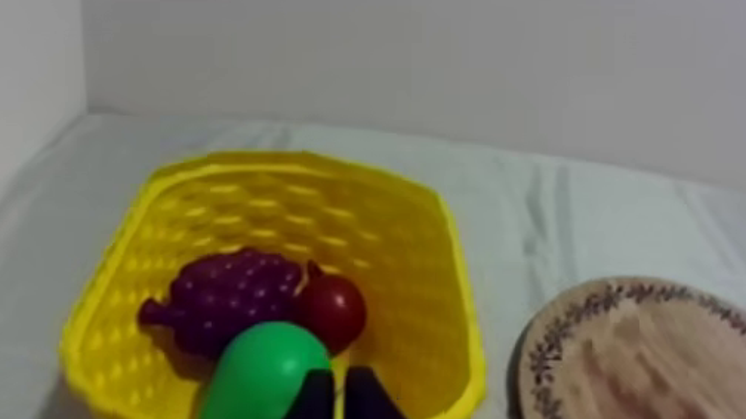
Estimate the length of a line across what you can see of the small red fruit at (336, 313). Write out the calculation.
Real size ≈ 4.7 cm
Edges: (305, 286), (359, 333)
Size in pixels = √((359 − 305)² + (333 − 286)²) = 72 px
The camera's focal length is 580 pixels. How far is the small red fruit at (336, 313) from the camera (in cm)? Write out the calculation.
Distance = focal length × real size / size in pixels = 580 × 4.7 / 72 = 37.9 cm
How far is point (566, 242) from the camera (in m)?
0.533
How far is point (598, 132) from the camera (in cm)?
67.1
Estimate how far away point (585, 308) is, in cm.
44.6
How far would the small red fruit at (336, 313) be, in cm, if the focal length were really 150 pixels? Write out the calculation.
Distance = focal length × real size / size in pixels = 150 × 4.7 / 72 = 9.8 cm
